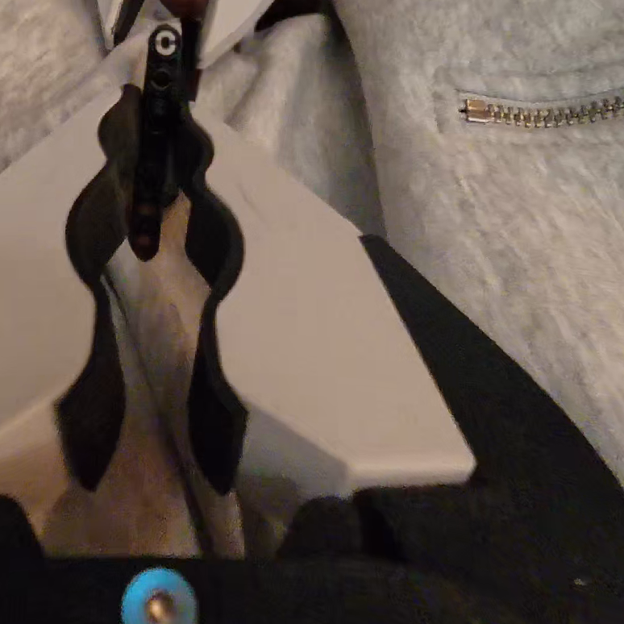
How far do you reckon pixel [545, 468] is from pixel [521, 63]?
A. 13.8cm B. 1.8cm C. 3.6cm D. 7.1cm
A.
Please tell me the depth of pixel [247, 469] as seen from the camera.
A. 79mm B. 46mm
A.
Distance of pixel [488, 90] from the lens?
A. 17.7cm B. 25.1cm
A.
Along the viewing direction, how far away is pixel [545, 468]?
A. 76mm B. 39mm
A.
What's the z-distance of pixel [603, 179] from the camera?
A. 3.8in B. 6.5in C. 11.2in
B.
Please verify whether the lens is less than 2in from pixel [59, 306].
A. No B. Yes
A.
